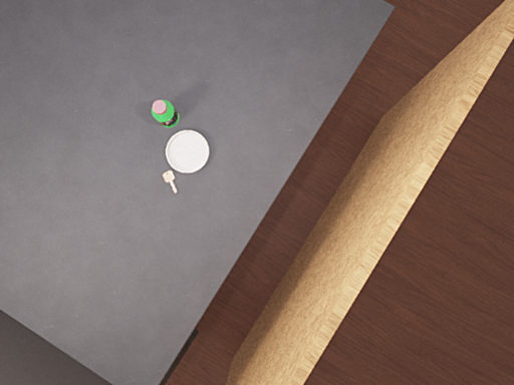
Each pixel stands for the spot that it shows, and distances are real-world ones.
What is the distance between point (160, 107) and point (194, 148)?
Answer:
137 millimeters
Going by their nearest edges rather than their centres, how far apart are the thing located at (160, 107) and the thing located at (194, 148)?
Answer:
24 millimeters
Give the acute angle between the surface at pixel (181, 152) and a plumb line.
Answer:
90°
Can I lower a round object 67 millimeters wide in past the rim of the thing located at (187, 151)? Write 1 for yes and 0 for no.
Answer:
1
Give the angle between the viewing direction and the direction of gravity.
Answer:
4°
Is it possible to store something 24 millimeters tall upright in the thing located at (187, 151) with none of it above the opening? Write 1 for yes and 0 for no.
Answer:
0
